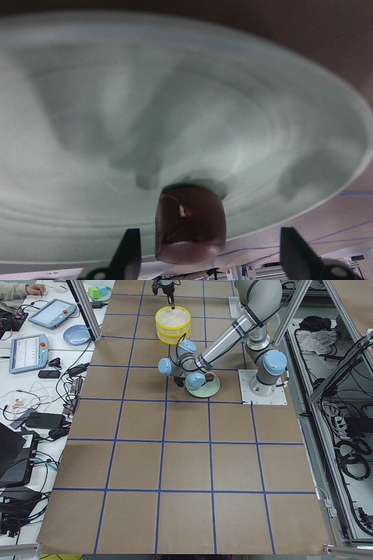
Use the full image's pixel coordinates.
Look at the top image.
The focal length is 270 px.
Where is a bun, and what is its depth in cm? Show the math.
Pixel: (189, 225)
Endpoints: (191, 184), (191, 263)
Size in pixels = 263 - 184 = 79 px
Physical size ~ 4.4 cm
Depth = focal length * physical size / size in pixels = 270 * 4.4 / 79 = 15.0 cm
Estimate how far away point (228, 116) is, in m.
0.104
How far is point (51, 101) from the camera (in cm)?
8.4
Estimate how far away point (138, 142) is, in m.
0.112
